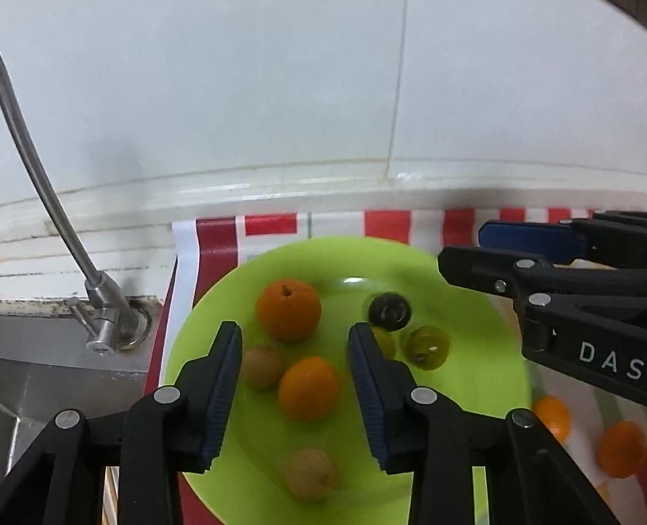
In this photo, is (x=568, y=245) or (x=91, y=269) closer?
(x=568, y=245)

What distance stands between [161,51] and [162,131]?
62 millimetres

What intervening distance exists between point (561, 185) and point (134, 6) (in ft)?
1.34

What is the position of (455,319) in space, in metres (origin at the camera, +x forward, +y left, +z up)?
(0.221, -0.091, -0.039)

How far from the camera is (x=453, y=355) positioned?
0.684ft

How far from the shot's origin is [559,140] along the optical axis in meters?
0.27

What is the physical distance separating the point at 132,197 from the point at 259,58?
15.2cm

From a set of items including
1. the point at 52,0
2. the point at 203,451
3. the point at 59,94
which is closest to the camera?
the point at 203,451

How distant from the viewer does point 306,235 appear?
27.3 cm

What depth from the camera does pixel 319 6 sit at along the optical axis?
0.17 meters

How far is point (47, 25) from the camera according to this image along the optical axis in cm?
13.3

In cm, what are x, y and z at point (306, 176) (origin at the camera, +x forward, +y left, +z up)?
(26.4, 1.3, 6.8)

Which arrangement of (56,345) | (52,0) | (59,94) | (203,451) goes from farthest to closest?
(56,345)
(59,94)
(52,0)
(203,451)

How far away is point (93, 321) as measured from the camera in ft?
0.59

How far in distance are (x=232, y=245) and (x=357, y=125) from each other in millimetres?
134

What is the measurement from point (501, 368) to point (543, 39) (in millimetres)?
252

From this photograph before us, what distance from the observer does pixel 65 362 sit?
0.21 meters

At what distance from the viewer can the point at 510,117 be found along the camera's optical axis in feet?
0.81

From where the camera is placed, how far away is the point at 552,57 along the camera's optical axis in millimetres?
204

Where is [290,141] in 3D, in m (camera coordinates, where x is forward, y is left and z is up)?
(0.243, 0.023, 0.089)

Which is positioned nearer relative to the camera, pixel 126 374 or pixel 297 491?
pixel 297 491

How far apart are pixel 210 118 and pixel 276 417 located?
201 mm

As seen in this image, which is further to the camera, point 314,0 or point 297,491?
point 314,0
